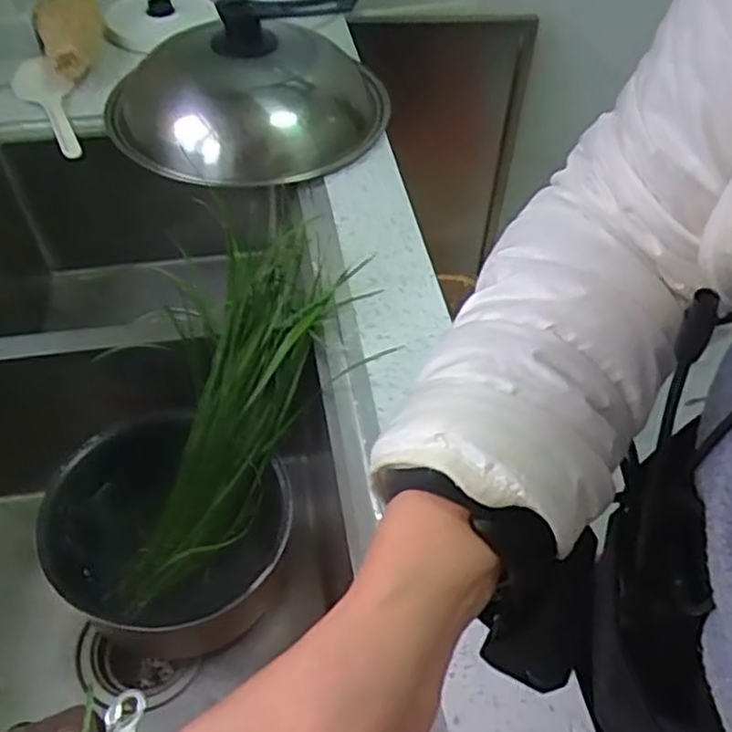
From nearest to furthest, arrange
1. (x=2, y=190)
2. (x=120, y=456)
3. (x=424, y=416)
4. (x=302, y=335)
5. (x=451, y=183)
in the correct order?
(x=424, y=416)
(x=302, y=335)
(x=120, y=456)
(x=2, y=190)
(x=451, y=183)

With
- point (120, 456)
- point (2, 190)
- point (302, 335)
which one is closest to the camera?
point (302, 335)

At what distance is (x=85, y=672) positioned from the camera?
0.623 m

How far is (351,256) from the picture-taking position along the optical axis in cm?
70.2

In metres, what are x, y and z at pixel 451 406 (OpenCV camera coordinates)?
(0.033, 0.016, 0.276)

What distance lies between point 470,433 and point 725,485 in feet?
0.378

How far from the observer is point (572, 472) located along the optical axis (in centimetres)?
26.8

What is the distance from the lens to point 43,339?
623 mm

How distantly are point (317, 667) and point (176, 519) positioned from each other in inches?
17.73

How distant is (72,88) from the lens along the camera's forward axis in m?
0.904

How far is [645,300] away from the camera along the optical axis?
0.998ft

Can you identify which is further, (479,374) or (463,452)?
(479,374)

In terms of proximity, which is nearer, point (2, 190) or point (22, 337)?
point (22, 337)

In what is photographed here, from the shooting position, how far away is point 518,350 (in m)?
0.288

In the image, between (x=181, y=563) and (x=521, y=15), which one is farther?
(x=521, y=15)

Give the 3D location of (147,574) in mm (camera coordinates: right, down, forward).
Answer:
(-197, 188, 646)

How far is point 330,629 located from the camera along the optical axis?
24.0 cm

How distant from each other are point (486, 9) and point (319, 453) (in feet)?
2.660

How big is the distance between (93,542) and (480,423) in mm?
503

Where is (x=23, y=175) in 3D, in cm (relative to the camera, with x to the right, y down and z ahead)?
(-40.3, -22.4, 84.5)

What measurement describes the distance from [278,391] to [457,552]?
386mm

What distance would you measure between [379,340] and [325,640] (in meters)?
0.405

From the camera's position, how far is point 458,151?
1.369m
